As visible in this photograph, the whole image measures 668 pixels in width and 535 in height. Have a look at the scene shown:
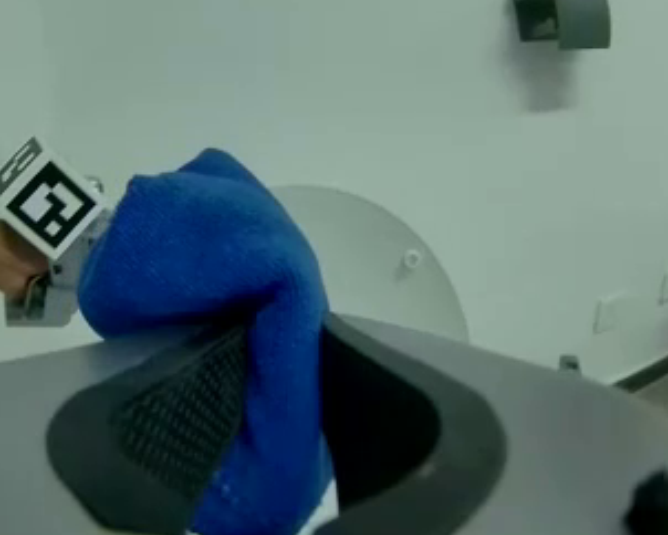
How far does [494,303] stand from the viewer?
756 mm

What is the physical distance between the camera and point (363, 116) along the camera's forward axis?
0.58 m

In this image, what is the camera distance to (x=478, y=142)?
60.8cm

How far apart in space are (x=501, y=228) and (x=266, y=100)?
0.54m

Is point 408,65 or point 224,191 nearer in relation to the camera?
point 224,191

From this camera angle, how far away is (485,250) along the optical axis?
2.302 feet

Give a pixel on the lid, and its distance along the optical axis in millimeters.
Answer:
(397, 250), 392 millimeters

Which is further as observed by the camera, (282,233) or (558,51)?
(558,51)

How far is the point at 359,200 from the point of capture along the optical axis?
0.38 metres

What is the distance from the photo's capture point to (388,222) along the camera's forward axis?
382 millimetres

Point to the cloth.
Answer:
(209, 273)

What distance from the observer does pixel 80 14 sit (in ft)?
1.47

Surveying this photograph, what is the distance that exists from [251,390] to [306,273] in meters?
0.04

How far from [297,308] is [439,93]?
1.991 ft

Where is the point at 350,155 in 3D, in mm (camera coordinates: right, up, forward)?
(35, 207, 611)

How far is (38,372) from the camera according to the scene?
0.190 feet

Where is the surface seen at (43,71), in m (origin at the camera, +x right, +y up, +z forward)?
(-0.658, 0.393, 0.486)

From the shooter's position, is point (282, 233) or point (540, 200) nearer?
point (282, 233)

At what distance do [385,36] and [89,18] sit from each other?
64.7cm
